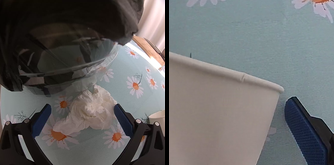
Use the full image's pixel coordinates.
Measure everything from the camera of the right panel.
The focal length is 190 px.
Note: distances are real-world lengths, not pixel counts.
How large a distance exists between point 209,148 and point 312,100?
79 millimetres

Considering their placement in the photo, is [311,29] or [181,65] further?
[311,29]

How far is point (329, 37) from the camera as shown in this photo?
14.0 centimetres

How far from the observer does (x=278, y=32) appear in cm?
13.8

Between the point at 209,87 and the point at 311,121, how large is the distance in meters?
0.057

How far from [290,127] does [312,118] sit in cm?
2.3

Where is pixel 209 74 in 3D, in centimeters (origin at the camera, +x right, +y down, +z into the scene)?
(-1.8, -0.3, 7.9)

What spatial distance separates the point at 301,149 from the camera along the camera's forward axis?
0.324 ft

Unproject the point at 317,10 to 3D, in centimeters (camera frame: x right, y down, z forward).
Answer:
(5.9, -5.9, 14.5)

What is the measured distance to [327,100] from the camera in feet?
0.424

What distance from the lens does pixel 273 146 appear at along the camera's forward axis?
0.394ft

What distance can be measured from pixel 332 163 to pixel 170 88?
0.079 meters

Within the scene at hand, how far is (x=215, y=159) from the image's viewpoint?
8.4 centimetres

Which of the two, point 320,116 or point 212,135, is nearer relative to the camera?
point 212,135

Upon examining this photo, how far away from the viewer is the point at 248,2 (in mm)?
141

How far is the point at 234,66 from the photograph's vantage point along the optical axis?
129 mm
